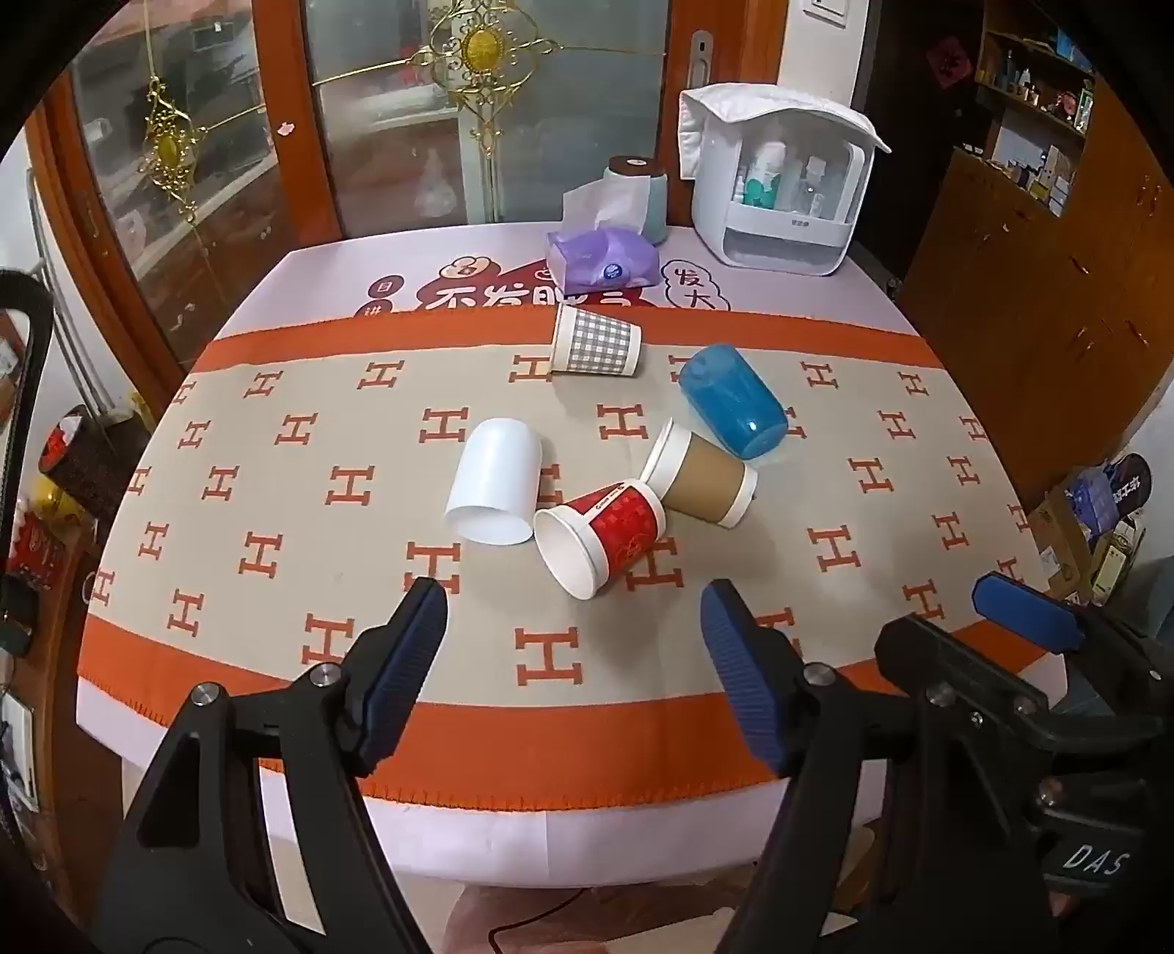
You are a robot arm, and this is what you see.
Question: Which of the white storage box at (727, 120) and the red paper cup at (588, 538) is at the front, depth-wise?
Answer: The red paper cup.

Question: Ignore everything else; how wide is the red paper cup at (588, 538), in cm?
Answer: 6.1 centimetres.

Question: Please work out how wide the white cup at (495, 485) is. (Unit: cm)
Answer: 6.6 centimetres.

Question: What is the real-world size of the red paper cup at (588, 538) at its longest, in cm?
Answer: 9.8 centimetres.

